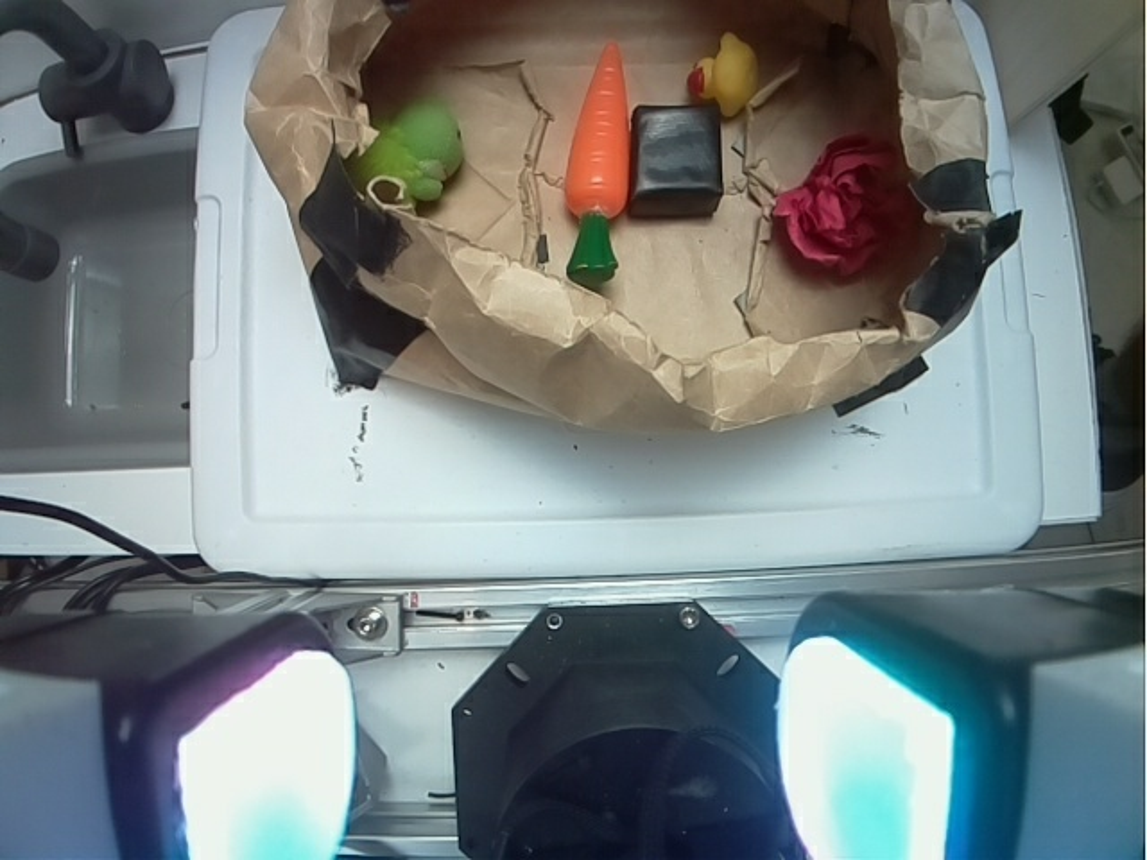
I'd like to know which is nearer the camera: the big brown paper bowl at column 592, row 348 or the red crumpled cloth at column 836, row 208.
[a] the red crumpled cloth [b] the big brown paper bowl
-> [b]
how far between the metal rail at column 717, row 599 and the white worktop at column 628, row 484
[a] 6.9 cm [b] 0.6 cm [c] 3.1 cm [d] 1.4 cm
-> [a]
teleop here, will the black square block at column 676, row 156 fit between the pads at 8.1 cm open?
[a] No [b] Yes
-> [b]
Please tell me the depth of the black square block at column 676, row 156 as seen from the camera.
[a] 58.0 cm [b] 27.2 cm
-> [b]
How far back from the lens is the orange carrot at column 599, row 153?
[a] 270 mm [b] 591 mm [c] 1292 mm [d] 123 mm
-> [a]
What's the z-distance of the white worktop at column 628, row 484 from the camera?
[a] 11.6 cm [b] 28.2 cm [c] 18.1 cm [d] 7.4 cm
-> [b]
